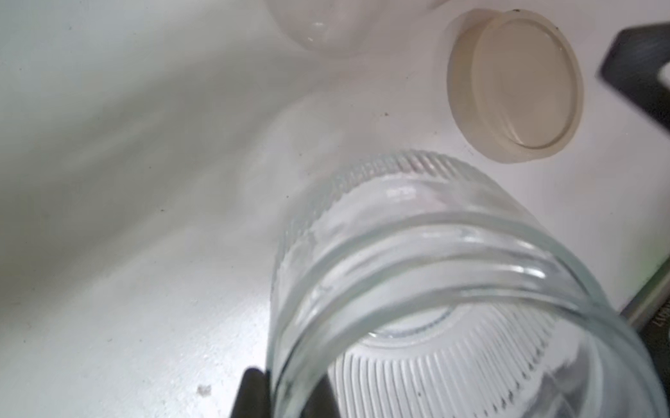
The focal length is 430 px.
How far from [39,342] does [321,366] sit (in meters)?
0.135

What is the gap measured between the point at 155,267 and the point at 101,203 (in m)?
0.035

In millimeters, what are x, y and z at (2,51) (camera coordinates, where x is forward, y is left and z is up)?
(156, 138, 60)

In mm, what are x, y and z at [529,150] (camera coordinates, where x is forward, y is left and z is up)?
(246, -104, 32)

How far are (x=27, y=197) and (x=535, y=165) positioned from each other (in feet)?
0.877

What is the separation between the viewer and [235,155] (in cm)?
19.7

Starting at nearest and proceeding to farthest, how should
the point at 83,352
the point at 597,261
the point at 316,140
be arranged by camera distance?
the point at 83,352, the point at 316,140, the point at 597,261

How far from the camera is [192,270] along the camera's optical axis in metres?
0.191

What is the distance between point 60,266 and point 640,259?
1.101 feet

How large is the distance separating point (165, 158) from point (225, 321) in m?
0.074

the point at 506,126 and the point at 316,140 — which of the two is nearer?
the point at 316,140

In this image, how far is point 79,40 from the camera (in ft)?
0.550

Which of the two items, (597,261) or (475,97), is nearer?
(475,97)

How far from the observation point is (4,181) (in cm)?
15.9

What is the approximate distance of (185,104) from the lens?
0.613ft

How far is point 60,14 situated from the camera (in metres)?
0.164

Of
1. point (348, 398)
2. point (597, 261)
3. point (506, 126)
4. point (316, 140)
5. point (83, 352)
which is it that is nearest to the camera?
point (348, 398)

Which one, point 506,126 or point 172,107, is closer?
point 172,107

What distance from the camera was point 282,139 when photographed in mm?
206

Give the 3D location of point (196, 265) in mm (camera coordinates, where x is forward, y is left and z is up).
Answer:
(192, 63, -23)

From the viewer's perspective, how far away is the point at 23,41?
159 millimetres

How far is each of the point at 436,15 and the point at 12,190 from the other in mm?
226

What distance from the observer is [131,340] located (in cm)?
18.2
